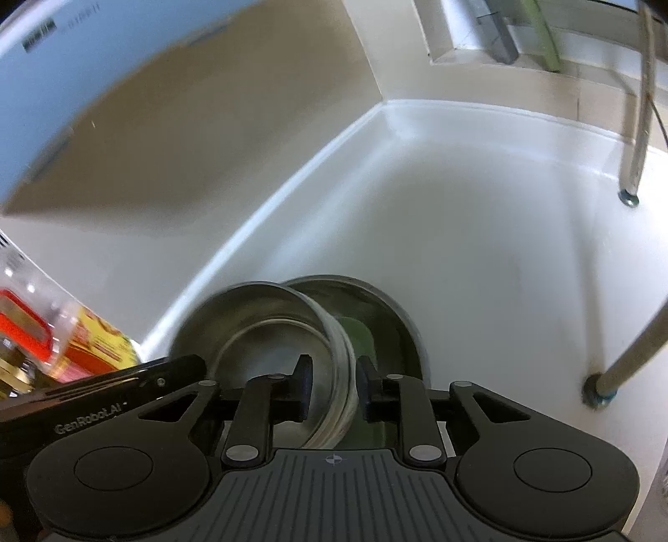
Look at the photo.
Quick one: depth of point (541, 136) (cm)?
29.2cm
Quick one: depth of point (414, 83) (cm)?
36.2cm
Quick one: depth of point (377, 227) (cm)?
34.5cm
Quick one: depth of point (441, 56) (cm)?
32.0cm
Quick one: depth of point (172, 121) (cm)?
23.4cm
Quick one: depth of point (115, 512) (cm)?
3.2cm
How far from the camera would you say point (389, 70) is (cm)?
36.7cm
